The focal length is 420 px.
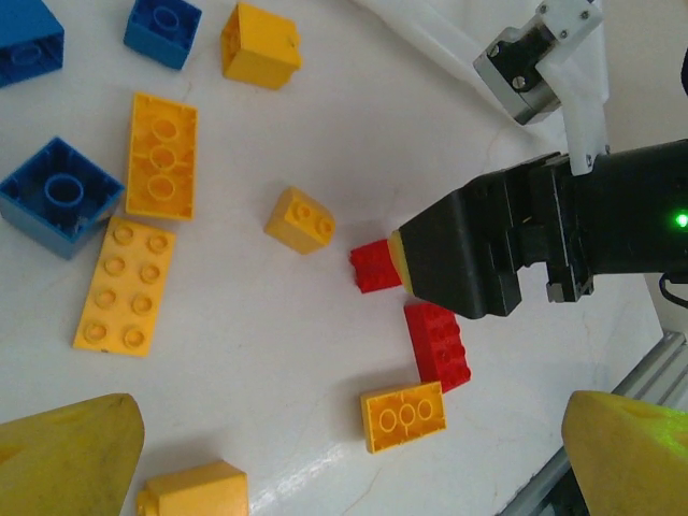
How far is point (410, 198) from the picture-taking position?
33.8cm

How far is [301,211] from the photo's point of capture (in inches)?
9.56

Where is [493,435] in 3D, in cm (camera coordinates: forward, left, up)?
(33.9, -12.0, -14.4)

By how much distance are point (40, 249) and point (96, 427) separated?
14.9cm

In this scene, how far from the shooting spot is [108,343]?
0.628 feet

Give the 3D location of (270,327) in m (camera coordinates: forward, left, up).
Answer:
(0.248, 0.044, -0.041)

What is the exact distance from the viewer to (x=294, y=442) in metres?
0.242

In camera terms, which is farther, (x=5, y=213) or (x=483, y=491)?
(x=483, y=491)

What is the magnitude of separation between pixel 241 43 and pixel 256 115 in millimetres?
44

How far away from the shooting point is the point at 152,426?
0.203 metres

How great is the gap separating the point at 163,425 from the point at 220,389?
1.25 inches

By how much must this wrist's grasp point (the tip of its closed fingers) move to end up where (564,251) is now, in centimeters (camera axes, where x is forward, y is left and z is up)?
(7.9, -8.9, 3.7)

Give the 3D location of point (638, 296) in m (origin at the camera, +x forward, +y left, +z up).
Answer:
(0.548, -0.385, -0.051)

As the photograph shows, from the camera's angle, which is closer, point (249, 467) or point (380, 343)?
point (249, 467)

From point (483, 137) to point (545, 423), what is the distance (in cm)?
27.6

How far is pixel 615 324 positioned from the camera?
0.497 metres

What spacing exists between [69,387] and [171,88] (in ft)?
0.549

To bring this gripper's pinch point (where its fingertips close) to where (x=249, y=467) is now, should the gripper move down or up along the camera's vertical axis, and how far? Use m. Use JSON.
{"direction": "down", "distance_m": 0.078}

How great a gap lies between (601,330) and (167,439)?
463 mm

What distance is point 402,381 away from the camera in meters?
0.296

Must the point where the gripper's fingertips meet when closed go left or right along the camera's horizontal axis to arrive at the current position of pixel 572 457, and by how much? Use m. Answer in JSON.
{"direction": "right", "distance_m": 0.048}

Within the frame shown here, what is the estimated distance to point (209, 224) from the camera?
240mm

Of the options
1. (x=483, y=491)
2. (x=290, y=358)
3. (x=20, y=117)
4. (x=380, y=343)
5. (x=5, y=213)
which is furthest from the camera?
(x=483, y=491)

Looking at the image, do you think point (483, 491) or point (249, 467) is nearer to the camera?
point (249, 467)

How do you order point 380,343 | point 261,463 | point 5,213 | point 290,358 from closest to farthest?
point 5,213 → point 261,463 → point 290,358 → point 380,343

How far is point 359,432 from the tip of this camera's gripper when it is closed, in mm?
191

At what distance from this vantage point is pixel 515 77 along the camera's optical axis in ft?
0.636
